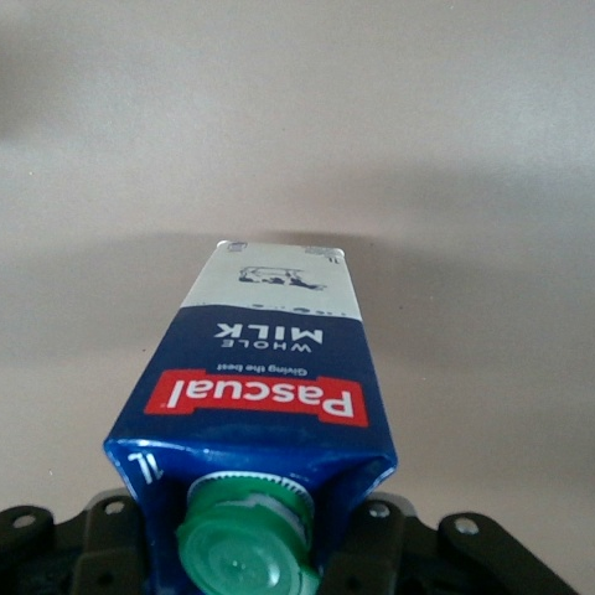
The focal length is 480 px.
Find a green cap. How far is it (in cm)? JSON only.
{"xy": [242, 553], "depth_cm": 10.8}
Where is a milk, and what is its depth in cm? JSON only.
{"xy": [260, 386], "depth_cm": 12.8}
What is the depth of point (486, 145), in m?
0.361
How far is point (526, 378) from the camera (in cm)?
41.9
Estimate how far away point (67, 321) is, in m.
0.395
